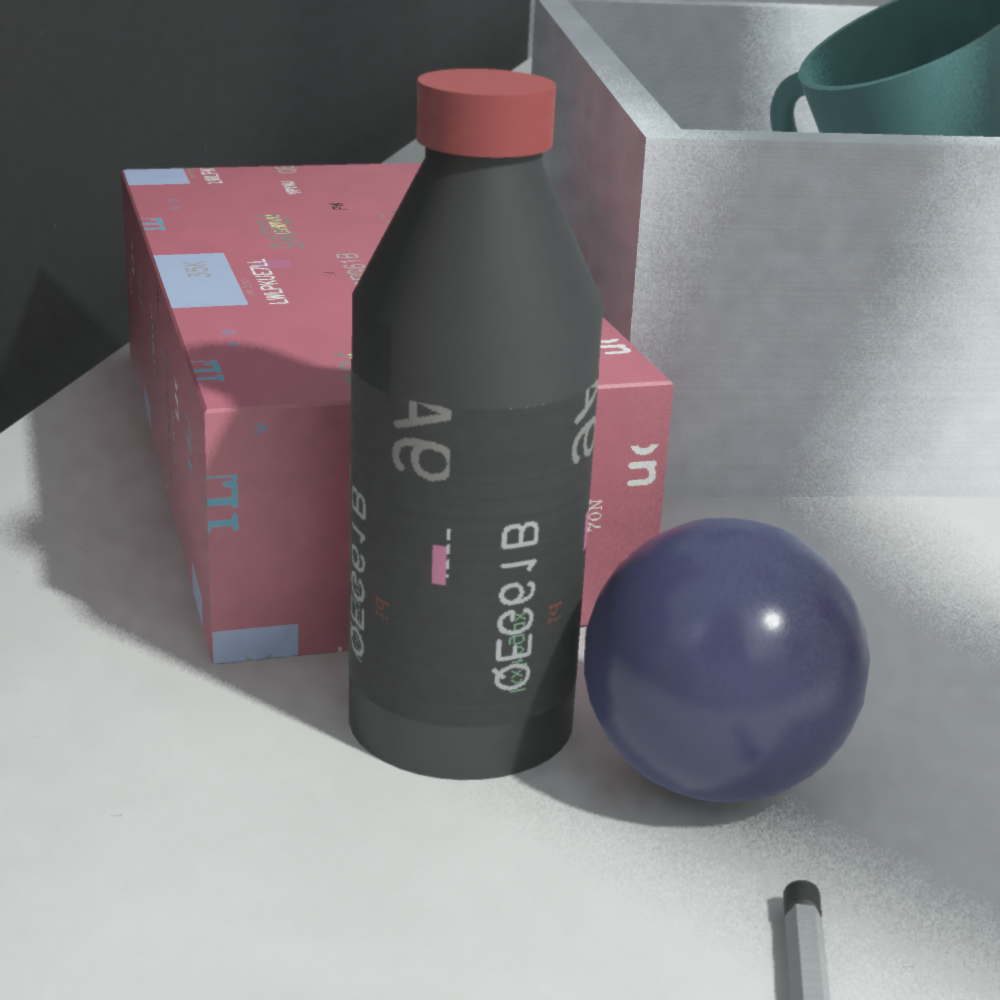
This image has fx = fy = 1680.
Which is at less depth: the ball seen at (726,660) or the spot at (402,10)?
the ball seen at (726,660)

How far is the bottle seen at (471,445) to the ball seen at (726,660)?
roughly 7.3 cm

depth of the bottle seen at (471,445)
roughly 36.8 cm

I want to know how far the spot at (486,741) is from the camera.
roughly 40.1 cm

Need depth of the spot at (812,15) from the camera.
roughly 78.5 cm

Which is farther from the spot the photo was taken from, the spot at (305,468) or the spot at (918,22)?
the spot at (918,22)

